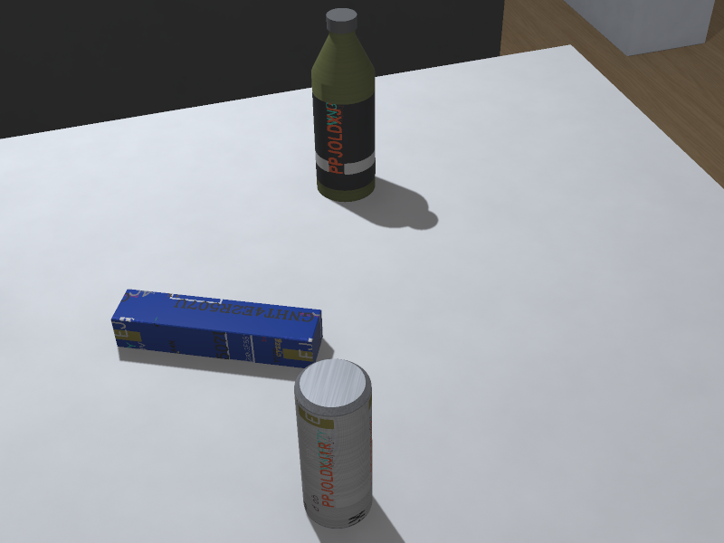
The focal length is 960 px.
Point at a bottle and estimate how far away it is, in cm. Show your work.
Pixel: (344, 112)
Opposite edges: (340, 8), (348, 201)
Size in the image = √((348 − 340)² + (201 − 8)²) = 193 px
Actual size ≈ 20.6 cm
Distance = focal length × actual size ÷ size in the image = 960 × 20.6 ÷ 193 = 102.5 cm
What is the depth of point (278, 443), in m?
0.781
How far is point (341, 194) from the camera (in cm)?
103.1
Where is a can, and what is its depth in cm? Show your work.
Pixel: (335, 442)
Opposite edges: (298, 443), (371, 443)
Size in the image = 371 − 298 = 73 px
Actual size ≈ 5.1 cm
Distance = focal length × actual size ÷ size in the image = 960 × 5.1 ÷ 73 = 67.1 cm
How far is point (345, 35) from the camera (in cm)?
93.4
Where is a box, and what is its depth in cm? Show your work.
Pixel: (218, 328)
Opposite edges: (113, 316), (321, 340)
Size in the image = √((321 − 113)² + (340 − 316)²) = 209 px
Actual size ≈ 18.7 cm
Distance = focal length × actual size ÷ size in the image = 960 × 18.7 ÷ 209 = 85.9 cm
